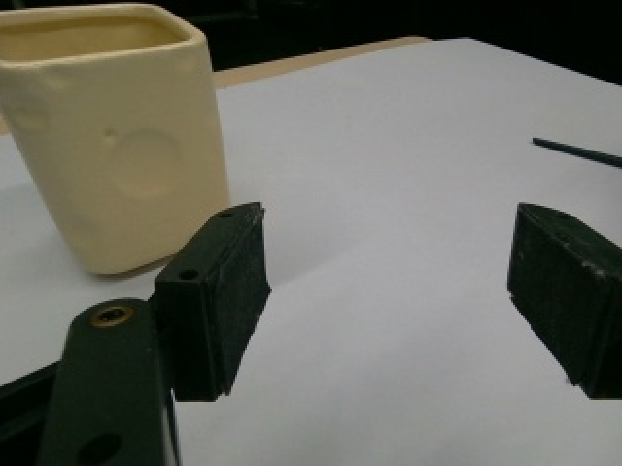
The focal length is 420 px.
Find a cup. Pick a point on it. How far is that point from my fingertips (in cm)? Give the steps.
Where the fingertips would meet: at (399, 257), depth: about 11.2 cm
Cup: at (103, 136), depth: about 16.7 cm
Ahead = object depth - fingertip depth = 16.7 - 11.2 = 5.5 cm
Right of the fingertips: about -11.3 cm
Down from the fingertips: about -4.5 cm
Straight-line distance = sqrt(ahead^2 + right^2 + down^2) = sqrt(5.5^2 + (-11.3)^2 + (-4.5)^2) = 13.3 cm
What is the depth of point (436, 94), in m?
0.442
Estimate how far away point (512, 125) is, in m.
0.392
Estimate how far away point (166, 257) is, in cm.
22.5
